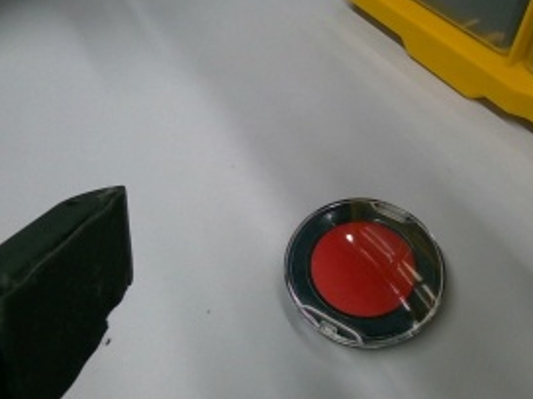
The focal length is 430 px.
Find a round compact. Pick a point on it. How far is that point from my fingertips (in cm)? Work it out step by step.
Where the fingertips would meet: pixel (328, 192), depth ≈ 11.2 cm
Round compact: pixel (363, 263), depth ≈ 16.7 cm
Ahead = object depth − fingertip depth = 16.7 − 11.2 = 5.5 cm
Right of the fingertips ≈ 1.8 cm
Down from the fingertips ≈ 3.1 cm
Distance = √(ahead² + right² + down²) = √(5.5² + 1.8² + 3.1²) = 6.6 cm
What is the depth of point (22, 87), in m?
0.266
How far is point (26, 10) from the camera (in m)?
0.329
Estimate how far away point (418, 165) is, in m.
0.206
